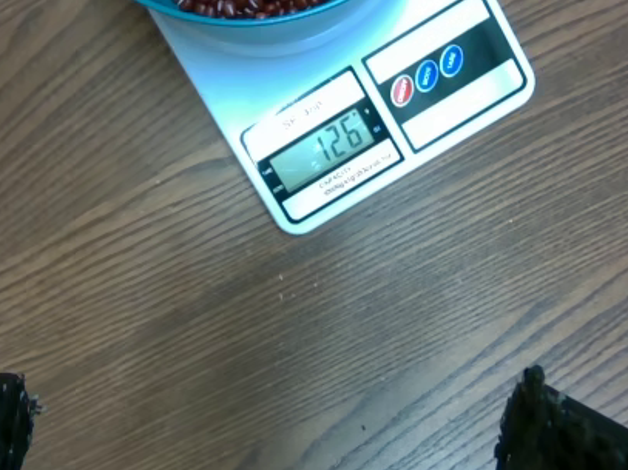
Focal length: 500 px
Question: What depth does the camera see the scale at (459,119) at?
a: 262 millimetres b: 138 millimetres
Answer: a

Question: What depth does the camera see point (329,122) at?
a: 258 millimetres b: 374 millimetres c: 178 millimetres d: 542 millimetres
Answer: a

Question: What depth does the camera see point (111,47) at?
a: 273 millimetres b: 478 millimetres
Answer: a

